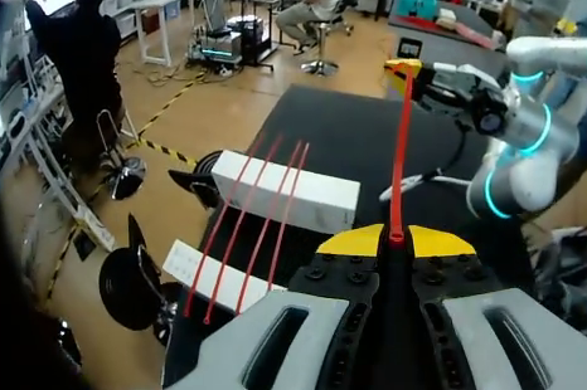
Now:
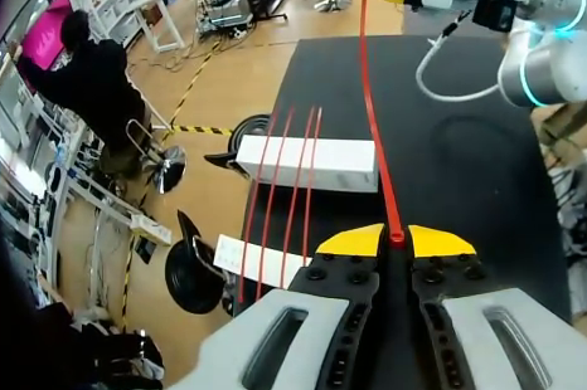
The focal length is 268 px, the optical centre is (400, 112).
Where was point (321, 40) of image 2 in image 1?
[311, 89]
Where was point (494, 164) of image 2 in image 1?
[471, 226]
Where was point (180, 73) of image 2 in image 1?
[160, 90]
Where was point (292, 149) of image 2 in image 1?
[273, 174]
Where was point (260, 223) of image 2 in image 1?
[219, 244]
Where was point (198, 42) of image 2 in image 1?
[184, 66]
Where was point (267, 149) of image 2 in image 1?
[247, 168]
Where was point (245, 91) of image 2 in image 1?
[218, 128]
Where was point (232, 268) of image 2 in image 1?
[183, 279]
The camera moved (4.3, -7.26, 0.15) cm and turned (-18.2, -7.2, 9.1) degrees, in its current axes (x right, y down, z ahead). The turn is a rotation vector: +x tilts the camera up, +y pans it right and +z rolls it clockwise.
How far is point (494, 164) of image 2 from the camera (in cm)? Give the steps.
Match in image 1: (471, 226)
Lens distortion: too large to triangulate
Estimated depth ≈ 57.5 cm
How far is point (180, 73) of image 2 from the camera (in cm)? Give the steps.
Match in image 1: (160, 90)
Lens distortion: too large to triangulate
Estimated depth ≈ 193.6 cm
